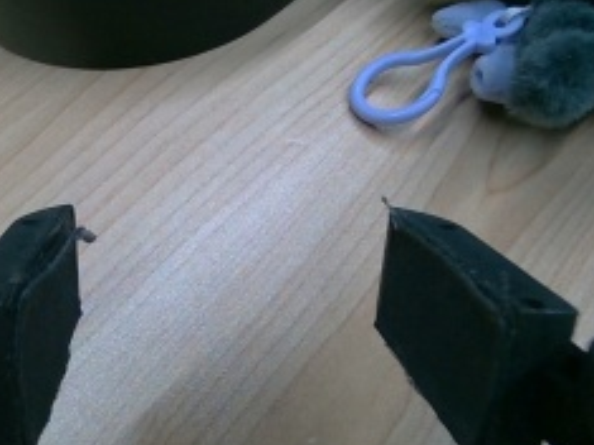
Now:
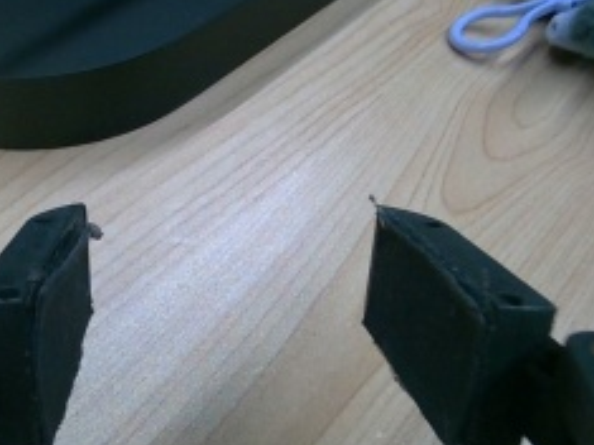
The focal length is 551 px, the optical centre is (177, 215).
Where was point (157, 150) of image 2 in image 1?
[255, 59]
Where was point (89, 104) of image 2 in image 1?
[188, 15]
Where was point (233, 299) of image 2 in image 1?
[353, 191]
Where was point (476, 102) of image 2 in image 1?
out of view
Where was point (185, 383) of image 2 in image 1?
[317, 269]
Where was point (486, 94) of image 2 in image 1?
out of view
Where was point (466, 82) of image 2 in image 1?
out of view
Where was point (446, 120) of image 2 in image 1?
hidden
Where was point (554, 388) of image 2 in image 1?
on the gripper
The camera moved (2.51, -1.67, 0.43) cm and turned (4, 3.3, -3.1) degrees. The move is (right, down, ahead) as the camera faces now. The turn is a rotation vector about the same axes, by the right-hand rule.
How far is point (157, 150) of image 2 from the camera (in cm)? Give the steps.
Match in image 1: (255, 59)
Lens distortion: small
Corrected for the turn = (255, 59) rotated by (-4, -3.3, 3.1) degrees = (229, 104)
Disparity in x = 229 - 157 = 72 px
Pixels from centre = 229 - 177 = 52 px
Depth = (focal length · move right - pixels from centre · move ahead) / disparity = (551 · 2.51 - 52 · 0.43) / 72 = (1383.01 - 22.36) / 72 = 1360.65 / 72 = 18.9 cm
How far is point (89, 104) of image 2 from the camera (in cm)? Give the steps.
Match in image 1: (188, 15)
Lens distortion: small
Corrected for the turn = (188, 15) rotated by (-4, -3.3, 3.1) degrees = (166, 58)
Disparity in x = 166 - 89 = 77 px
Pixels from centre = 166 - 177 = -11 px
Depth = (focal length · move right - pixels from centre · move ahead) / disparity = (551 · 2.51 - (-11) · 0.43) / 77 = (1383.01 - (-4.73)) / 77 = 1387.74 / 77 = 18.0 cm
